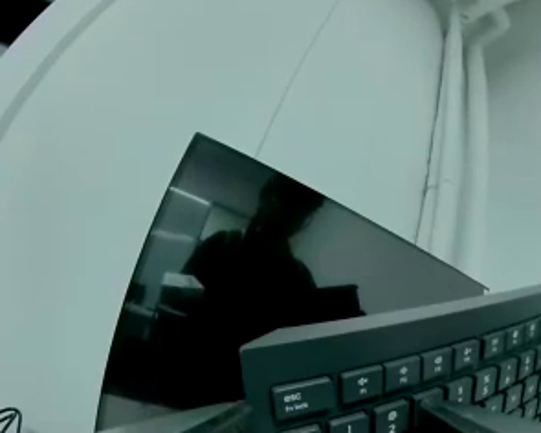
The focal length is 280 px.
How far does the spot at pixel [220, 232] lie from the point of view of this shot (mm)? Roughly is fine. about 312 mm
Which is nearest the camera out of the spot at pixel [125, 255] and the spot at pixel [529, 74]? the spot at pixel [125, 255]
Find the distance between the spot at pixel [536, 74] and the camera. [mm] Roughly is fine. about 1021 mm
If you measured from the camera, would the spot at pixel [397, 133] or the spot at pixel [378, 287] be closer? the spot at pixel [378, 287]
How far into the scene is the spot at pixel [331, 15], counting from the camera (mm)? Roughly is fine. about 829 mm
